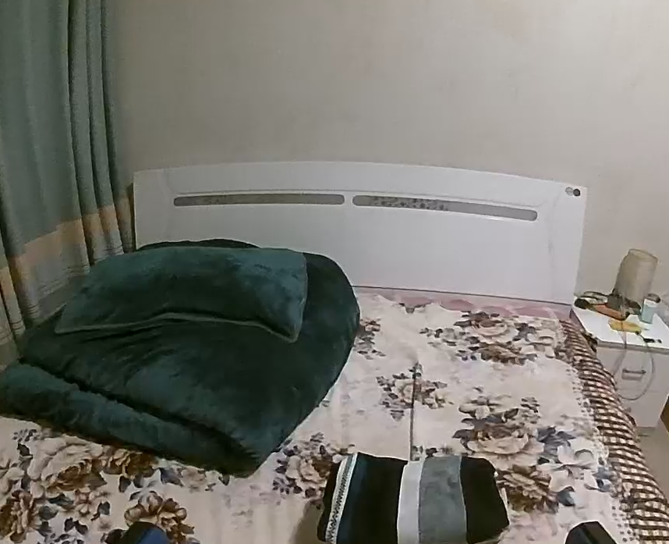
What's the distance to the spot at (155,284) from the camera position?
A) 0.3 meters
B) 0.6 meters
C) 1.2 meters
D) 0.1 meters
C) 1.2 meters
What's the spatial distance between the spot at (31,208) and the spot at (488,149)?
A) 1.5 meters
B) 0.8 meters
A) 1.5 meters
What's the distance to the spot at (488,149) from the camera position?
A) 0.5 meters
B) 0.3 meters
C) 0.9 meters
D) 1.6 meters
D) 1.6 meters
The spot at (31,208) — depth?
A) 1.3 meters
B) 2.3 meters
A) 1.3 meters
Work out how far the spot at (305,221) is from the camera's viewpoint.
A) 1.1 meters
B) 0.7 meters
C) 1.7 meters
C) 1.7 meters
depth from camera for the spot at (391,309)
A) 0.8 meters
B) 0.4 meters
C) 0.2 meters
D) 1.6 meters
D) 1.6 meters
